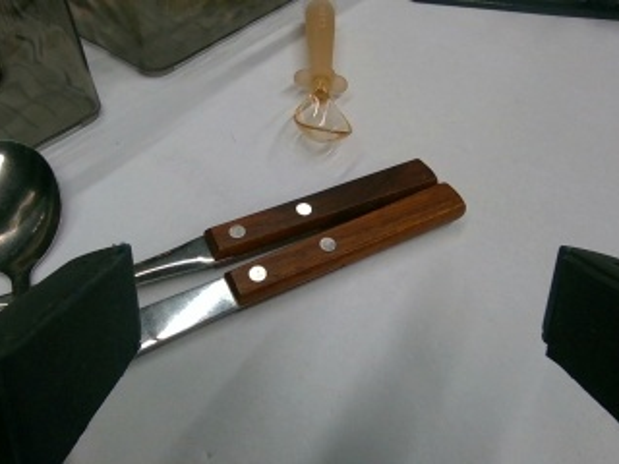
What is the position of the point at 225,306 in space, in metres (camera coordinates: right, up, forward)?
(-0.028, -0.024, 0.137)

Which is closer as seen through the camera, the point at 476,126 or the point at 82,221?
the point at 82,221

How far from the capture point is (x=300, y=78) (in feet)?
0.699

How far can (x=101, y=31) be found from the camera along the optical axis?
21.1 cm

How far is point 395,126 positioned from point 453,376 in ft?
0.408

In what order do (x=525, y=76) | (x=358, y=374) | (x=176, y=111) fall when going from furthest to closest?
1. (x=525, y=76)
2. (x=176, y=111)
3. (x=358, y=374)

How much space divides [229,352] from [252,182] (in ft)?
0.244

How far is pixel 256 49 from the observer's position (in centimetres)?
23.9

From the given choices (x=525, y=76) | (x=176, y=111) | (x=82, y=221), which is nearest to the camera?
(x=82, y=221)

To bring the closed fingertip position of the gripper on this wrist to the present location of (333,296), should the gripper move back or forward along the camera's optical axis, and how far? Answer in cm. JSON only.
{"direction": "forward", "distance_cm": 3.6}

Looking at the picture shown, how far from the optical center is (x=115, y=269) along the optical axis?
0.074m

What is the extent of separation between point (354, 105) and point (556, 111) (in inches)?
4.56

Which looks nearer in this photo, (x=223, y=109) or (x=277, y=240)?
(x=277, y=240)

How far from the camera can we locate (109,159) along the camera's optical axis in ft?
0.582

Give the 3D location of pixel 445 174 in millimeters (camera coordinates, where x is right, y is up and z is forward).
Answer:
(63, 26, 194)

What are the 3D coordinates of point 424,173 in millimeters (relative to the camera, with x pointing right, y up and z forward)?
(49, 25, 178)

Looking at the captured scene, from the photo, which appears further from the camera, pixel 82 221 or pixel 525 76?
pixel 525 76

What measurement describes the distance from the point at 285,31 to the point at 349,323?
190mm

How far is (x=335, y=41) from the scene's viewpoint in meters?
0.255

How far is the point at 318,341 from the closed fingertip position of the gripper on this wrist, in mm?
39

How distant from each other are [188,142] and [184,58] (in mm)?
61

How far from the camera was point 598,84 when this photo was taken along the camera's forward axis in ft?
0.848

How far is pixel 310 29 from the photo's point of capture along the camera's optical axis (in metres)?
0.237

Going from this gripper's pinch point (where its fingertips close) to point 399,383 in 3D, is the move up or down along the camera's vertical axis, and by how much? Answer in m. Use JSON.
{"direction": "down", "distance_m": 0.041}

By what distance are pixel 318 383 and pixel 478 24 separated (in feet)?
0.897

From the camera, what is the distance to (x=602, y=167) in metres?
0.211

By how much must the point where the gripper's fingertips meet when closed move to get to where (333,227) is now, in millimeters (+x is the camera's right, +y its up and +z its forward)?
(1, 9, 50)
